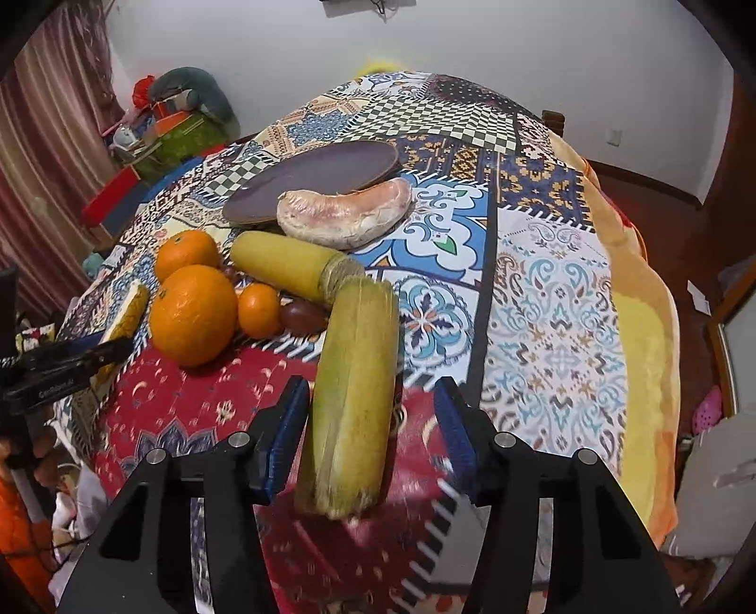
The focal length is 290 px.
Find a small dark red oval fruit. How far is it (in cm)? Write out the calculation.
Location: (305, 318)
Endpoints: (304, 299), (304, 336)
Span in the image = 336 - 299 = 37 px
Actual span ≈ 2.2 cm
Depth = focal length × actual span / span in the image = 290 × 2.2 / 37 = 17.2 cm
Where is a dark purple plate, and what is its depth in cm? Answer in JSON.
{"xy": [347, 167], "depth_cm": 28.6}
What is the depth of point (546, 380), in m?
0.140
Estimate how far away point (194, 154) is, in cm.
121.4
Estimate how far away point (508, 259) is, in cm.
18.7
